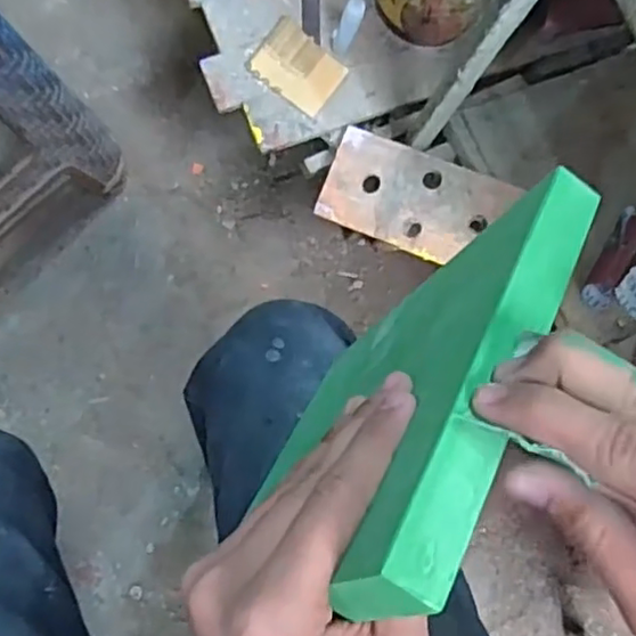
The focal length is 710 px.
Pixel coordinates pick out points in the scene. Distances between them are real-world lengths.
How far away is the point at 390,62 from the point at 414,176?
12.8 cm

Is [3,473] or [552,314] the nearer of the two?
[552,314]

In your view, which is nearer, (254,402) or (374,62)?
(254,402)

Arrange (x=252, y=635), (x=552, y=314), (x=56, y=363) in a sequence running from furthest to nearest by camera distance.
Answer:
(x=56, y=363) > (x=552, y=314) > (x=252, y=635)

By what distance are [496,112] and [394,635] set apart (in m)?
0.584

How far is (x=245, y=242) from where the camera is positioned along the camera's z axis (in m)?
0.977

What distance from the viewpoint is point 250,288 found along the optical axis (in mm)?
968

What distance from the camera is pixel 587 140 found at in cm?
71.2

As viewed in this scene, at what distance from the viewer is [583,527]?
201mm

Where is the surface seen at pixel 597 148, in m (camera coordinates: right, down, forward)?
(0.272, -0.163, 0.711)

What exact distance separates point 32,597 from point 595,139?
63.0 cm

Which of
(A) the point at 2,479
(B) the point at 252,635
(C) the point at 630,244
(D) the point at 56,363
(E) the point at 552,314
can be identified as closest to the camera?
(B) the point at 252,635

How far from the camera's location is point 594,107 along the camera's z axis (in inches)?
27.86

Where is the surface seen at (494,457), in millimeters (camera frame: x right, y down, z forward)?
(51, 41, 206)

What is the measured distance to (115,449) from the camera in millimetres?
909

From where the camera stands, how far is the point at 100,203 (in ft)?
3.076

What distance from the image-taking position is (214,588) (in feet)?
0.678

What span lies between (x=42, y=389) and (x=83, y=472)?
119mm

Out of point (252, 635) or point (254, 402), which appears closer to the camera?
point (252, 635)

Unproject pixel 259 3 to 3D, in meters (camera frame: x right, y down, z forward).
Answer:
(-0.057, -0.299, 0.708)

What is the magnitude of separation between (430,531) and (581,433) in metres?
0.047

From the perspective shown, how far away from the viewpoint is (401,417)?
0.229 m

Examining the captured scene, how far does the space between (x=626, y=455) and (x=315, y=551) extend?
0.287 feet
